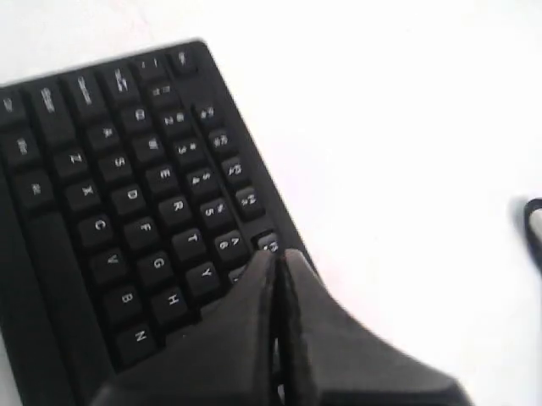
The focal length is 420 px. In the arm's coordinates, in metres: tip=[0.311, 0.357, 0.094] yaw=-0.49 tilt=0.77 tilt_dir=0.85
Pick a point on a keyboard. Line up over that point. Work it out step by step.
Keyboard: at (140, 199)
Going straight down, the gripper lands at: (222, 327)
Error right in the image ≈ -0.049 m
Error up in the image ≈ 0.059 m
Image right, in the arm's axes = (cos(yaw), sin(yaw)) = (cos(-0.49), sin(-0.49)) = (0.882, -0.471)
Image up, in the arm's axes = (-sin(yaw), cos(yaw)) = (0.471, 0.882)
Move = error right × image right + error up × image up = -0.049 × (0.882, -0.471) + 0.059 × (0.471, 0.882) = (-0.015, 0.075) m
Target = tip + move = (0.311, 0.357) + (-0.015, 0.075) = (0.296, 0.432) m
Distance to move = √((-0.015)² + 0.075²) = 0.076 m
Lined up before the move (within 0.02 m)? 0.076 ≥ 0.02, so no
